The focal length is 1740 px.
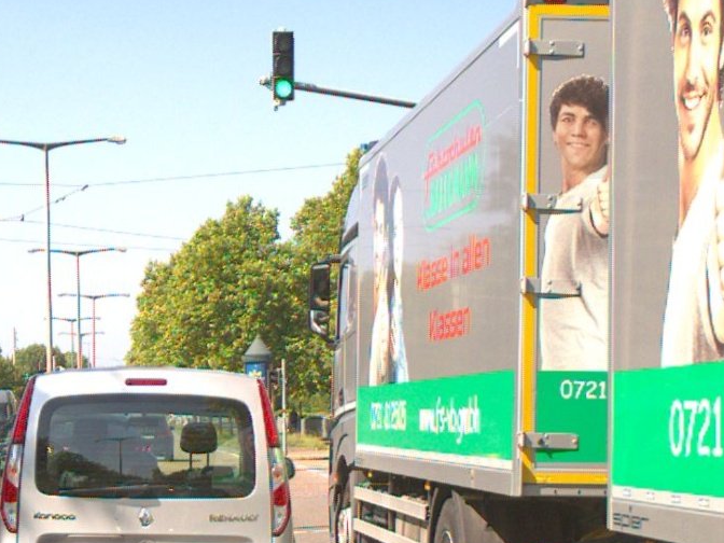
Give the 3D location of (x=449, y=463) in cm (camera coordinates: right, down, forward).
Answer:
(58, 122, 1169)

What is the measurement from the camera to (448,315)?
11.8 m

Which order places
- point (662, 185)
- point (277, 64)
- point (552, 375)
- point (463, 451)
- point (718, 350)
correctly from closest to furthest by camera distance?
1. point (718, 350)
2. point (662, 185)
3. point (552, 375)
4. point (463, 451)
5. point (277, 64)

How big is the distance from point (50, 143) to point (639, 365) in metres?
50.8

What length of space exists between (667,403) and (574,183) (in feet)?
7.99

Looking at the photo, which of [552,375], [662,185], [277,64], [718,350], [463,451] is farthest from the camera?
[277,64]

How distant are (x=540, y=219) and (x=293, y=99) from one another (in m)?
12.7

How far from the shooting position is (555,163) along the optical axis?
9606 millimetres

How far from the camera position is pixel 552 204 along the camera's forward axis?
31.2ft

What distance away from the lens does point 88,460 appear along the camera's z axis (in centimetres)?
963

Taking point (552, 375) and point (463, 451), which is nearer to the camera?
point (552, 375)

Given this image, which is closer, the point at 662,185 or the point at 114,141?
the point at 662,185

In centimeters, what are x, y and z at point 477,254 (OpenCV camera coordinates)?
(62, -8, 964)

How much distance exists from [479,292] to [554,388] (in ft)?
2.09

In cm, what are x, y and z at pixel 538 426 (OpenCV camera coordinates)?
(93, 79, 949)

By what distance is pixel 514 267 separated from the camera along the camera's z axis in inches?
373

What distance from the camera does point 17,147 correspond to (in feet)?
186

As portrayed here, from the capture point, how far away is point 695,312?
23.2 feet

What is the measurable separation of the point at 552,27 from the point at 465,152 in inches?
78.0

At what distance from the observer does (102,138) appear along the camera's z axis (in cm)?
5790

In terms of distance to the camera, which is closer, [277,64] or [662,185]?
[662,185]

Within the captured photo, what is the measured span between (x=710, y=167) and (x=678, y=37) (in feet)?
2.25

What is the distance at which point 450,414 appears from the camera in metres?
11.6
